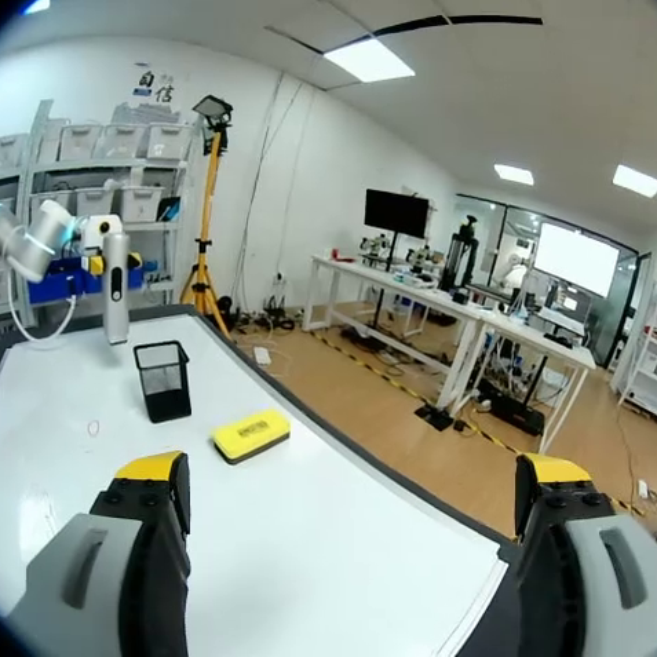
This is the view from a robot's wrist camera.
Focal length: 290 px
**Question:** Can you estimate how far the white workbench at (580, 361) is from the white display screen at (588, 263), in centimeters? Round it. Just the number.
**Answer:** 72

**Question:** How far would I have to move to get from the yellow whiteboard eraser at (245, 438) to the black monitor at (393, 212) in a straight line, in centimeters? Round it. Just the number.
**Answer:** 243

